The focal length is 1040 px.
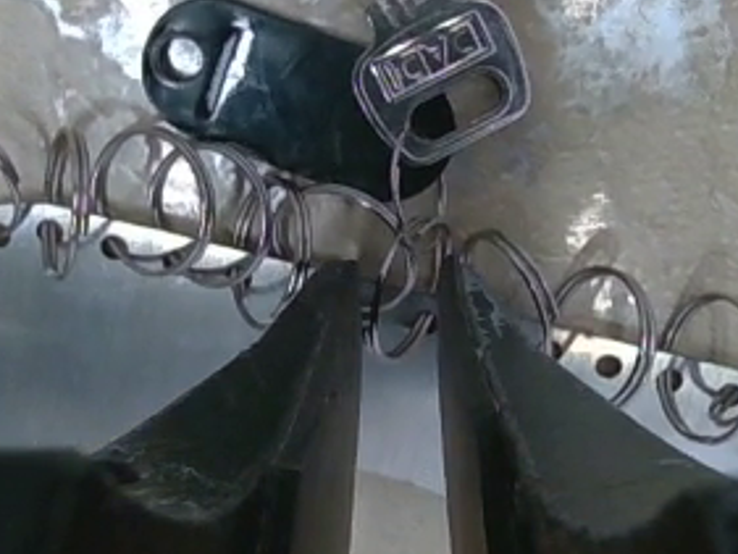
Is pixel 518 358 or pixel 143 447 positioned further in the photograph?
pixel 518 358

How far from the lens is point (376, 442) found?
0.177 metres

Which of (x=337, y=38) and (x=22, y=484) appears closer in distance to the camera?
(x=22, y=484)

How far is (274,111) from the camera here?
0.514 ft

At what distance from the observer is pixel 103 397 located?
17.7cm

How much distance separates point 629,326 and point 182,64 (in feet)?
0.268

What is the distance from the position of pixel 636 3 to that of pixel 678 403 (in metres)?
0.066

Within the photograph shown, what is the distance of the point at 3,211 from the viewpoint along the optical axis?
16.6 cm

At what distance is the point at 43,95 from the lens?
15.9cm

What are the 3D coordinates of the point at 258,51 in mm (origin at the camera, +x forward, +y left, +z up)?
(153, 17, 34)

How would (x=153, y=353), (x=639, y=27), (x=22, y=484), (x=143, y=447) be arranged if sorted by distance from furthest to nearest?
(x=153, y=353) → (x=639, y=27) → (x=143, y=447) → (x=22, y=484)

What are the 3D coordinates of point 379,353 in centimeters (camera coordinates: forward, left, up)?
(17.1, -0.2, -1.2)

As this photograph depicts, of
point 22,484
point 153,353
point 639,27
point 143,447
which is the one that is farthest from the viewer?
point 153,353

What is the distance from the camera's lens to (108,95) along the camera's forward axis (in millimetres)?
159

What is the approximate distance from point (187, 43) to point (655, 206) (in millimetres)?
76

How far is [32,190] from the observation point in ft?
0.541

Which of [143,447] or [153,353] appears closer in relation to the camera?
[143,447]

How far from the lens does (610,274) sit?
0.163 metres

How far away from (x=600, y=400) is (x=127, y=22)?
97 mm

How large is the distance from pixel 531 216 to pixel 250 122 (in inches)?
1.81

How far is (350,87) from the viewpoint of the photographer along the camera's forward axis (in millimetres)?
154

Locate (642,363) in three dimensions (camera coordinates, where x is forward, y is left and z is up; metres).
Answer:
(0.169, -0.044, -0.014)
